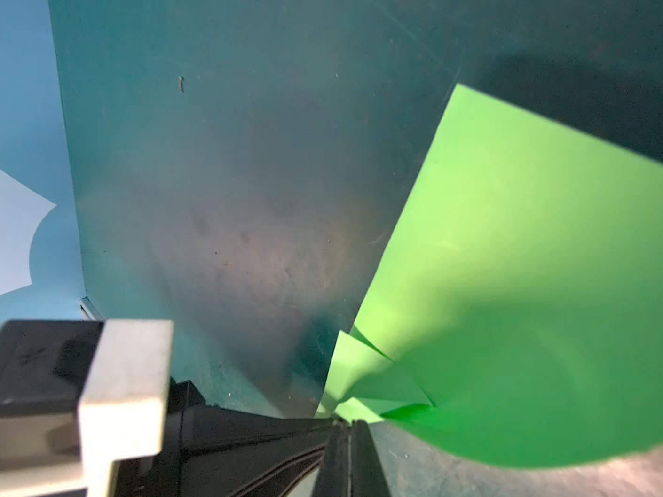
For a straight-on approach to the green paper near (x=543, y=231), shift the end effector 6.5 centimeters to the right and 5.1 centimeters up.
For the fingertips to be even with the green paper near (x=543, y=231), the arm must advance 3.1 centimeters.
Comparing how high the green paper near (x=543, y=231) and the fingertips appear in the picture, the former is higher.
